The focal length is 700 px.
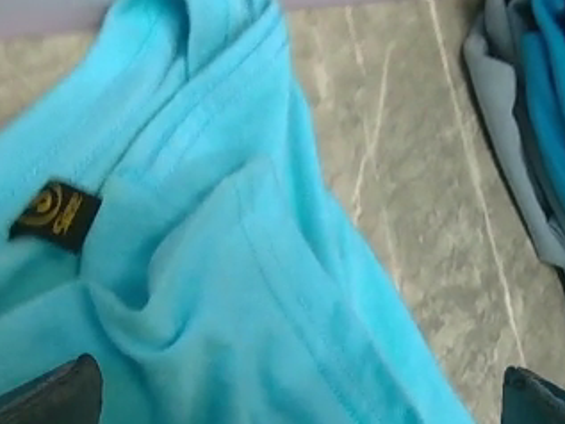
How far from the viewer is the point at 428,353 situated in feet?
0.801

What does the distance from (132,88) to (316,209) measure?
66mm

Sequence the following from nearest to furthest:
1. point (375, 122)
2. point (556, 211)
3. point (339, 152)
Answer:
point (339, 152) → point (375, 122) → point (556, 211)

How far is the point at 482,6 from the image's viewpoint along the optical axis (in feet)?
1.237

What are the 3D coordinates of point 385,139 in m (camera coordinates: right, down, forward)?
(0.043, -0.029, 0.290)

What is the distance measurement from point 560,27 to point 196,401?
0.240 meters

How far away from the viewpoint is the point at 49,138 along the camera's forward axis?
188 mm

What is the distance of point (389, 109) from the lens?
29.7 cm

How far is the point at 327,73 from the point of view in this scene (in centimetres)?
27.7

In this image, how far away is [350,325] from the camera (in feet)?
0.672

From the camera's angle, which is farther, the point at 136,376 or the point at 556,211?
the point at 556,211

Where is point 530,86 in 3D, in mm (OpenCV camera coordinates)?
(115, -58, 325)

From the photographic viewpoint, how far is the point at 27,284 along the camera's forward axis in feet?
0.562

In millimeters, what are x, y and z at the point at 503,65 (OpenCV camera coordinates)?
(104, -69, 333)

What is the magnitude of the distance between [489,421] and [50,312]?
0.193 metres

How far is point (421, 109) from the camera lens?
0.313 metres

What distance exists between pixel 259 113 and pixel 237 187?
28 millimetres

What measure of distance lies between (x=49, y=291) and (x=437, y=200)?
0.596 feet

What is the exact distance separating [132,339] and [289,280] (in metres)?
0.052

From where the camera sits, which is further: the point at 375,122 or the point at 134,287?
the point at 375,122

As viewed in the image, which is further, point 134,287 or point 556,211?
point 556,211

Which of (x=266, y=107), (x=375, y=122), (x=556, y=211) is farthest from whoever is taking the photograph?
(x=556, y=211)

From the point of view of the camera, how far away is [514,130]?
0.334 metres
